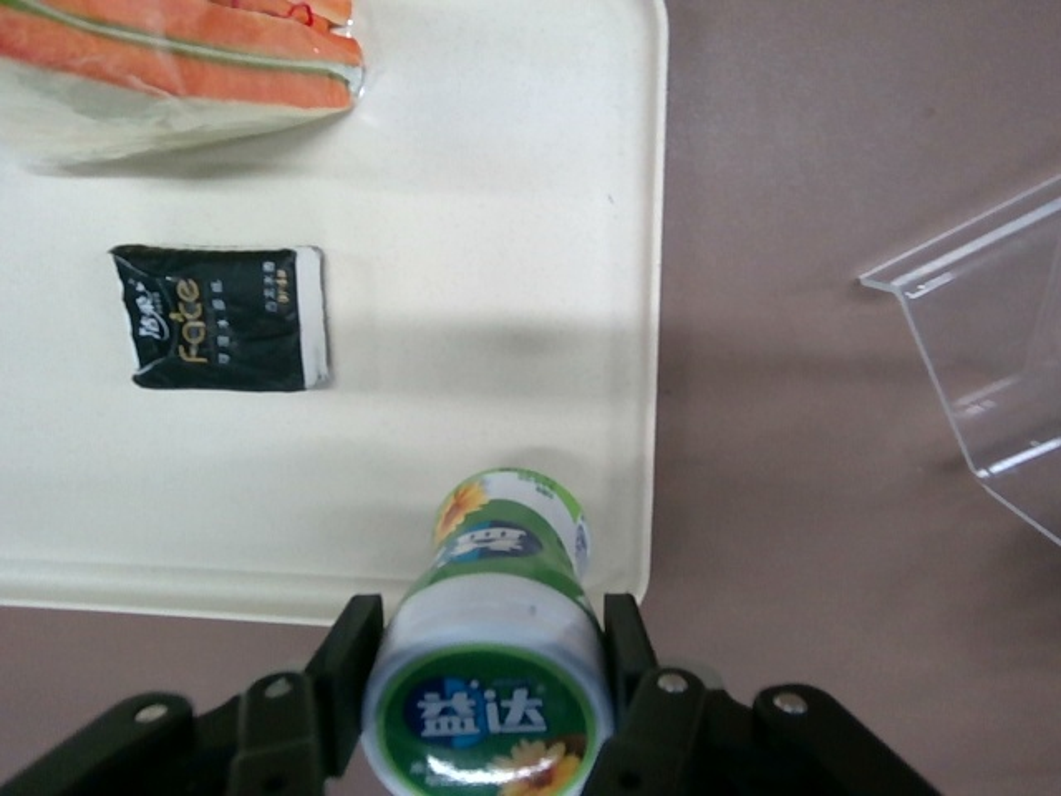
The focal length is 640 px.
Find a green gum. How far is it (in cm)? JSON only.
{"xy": [493, 662], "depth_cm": 12.8}
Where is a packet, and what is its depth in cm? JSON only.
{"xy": [222, 315], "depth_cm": 23.3}
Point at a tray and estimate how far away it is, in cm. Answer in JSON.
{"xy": [499, 251], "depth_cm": 24.7}
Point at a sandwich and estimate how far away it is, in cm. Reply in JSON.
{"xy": [184, 67], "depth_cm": 17.5}
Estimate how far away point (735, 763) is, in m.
0.09
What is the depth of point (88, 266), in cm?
26.5
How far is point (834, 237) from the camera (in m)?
0.23
